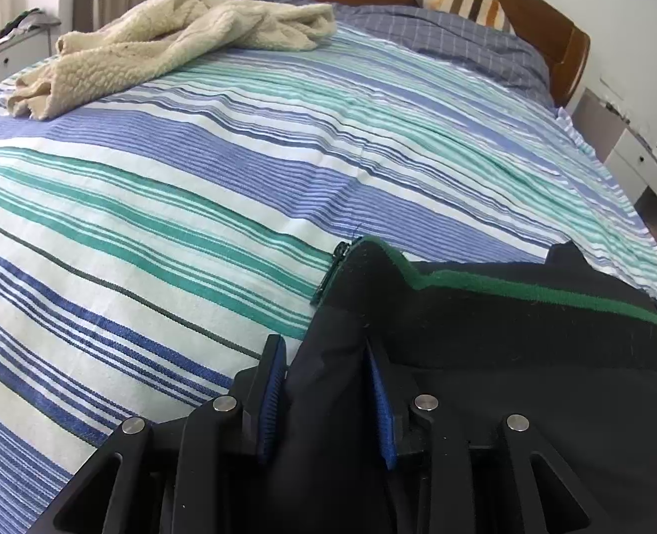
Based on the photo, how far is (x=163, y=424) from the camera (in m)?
0.069

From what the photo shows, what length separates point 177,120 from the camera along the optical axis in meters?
0.177

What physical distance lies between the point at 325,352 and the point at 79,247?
0.368ft

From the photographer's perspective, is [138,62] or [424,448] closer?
[424,448]

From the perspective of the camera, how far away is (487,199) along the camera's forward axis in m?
0.242

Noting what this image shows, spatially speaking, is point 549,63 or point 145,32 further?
point 549,63

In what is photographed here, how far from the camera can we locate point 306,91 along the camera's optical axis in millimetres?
268

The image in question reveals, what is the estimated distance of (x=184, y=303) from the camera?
0.347 feet

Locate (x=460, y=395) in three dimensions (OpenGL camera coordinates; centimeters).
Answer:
(5.5, -5.3, -11.3)

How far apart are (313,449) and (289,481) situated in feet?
0.040

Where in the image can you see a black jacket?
[497,336]

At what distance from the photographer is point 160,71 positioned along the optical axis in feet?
0.728

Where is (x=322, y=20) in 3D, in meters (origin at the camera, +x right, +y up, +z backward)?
(-0.009, 0.513, -0.494)

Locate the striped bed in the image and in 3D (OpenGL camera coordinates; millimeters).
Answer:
[172, 176], at (-80, 47, -140)

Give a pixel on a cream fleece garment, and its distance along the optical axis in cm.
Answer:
(163,47), 22.8 cm

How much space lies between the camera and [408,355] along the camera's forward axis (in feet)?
0.382

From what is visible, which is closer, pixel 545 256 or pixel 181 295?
pixel 181 295

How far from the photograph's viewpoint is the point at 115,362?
0.270 ft

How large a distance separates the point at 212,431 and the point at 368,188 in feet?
0.536

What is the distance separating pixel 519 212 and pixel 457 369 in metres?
0.206
